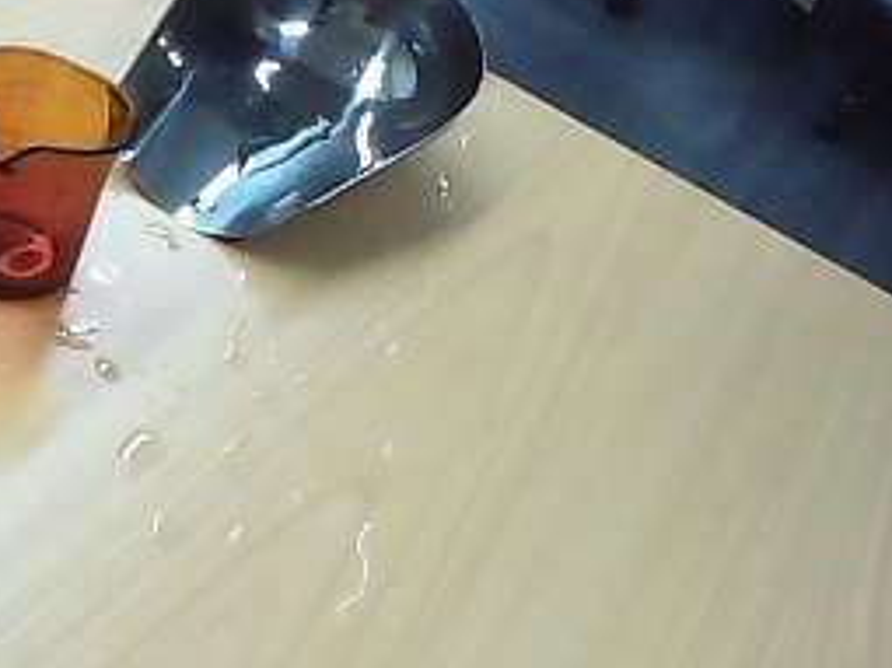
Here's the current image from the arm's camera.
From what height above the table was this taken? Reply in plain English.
It's 31.6 centimeters up.

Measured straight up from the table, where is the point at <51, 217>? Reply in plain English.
Its height is 3.3 centimeters.

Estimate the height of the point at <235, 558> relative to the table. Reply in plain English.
It's 0.0 centimeters up.

